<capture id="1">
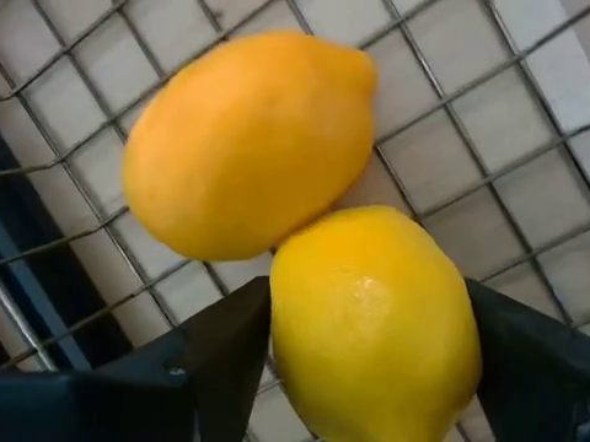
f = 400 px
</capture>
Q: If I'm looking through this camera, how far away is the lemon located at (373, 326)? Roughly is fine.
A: About 3 in.
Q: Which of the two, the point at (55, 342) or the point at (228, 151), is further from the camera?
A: The point at (55, 342).
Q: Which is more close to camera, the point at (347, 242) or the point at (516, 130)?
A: The point at (347, 242).
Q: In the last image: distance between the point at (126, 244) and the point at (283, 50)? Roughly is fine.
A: About 4 in.
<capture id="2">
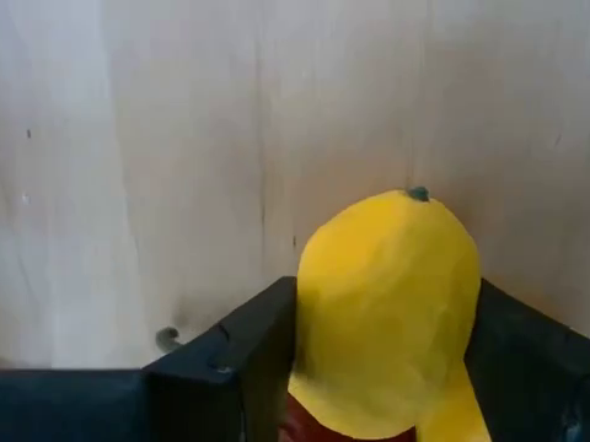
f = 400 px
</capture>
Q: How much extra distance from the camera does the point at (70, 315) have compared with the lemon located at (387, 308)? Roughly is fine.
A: About 3 in.
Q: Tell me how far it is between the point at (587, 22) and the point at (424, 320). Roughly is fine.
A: About 3 in.
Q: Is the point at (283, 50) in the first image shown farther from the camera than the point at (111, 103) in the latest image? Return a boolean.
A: False
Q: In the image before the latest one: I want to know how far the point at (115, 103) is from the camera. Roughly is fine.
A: About 6 in.
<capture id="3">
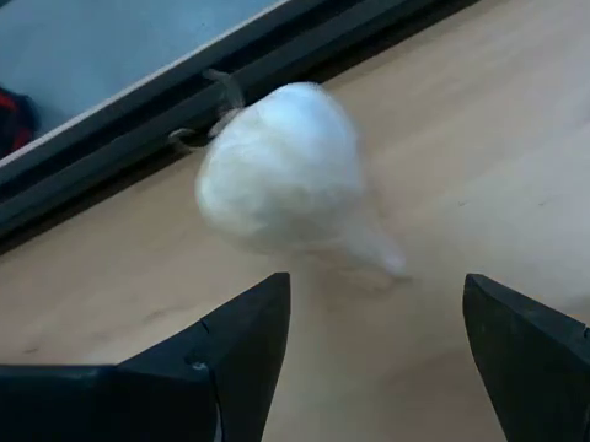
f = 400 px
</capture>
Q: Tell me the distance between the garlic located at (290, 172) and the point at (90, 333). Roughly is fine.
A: About 5 in.
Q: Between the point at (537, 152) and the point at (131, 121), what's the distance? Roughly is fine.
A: About 6 in.
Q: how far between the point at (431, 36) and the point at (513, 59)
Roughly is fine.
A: About 1 in.
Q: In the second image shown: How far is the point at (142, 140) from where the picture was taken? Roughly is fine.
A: About 5 in.
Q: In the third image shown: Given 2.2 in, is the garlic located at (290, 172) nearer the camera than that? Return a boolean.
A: False
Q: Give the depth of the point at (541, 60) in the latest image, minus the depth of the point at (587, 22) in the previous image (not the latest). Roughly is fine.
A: 1 in.
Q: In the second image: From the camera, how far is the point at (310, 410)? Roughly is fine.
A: About 4 in.
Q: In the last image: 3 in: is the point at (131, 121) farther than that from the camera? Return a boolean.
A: True
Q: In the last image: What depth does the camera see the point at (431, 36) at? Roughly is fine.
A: About 5 in.
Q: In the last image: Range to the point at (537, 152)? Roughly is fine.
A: About 5 in.
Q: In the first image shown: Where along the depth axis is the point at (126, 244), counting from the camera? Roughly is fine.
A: About 6 in.
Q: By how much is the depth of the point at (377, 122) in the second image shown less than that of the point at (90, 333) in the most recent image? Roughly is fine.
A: 2 in.
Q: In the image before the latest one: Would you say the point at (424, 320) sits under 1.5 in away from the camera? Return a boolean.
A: False
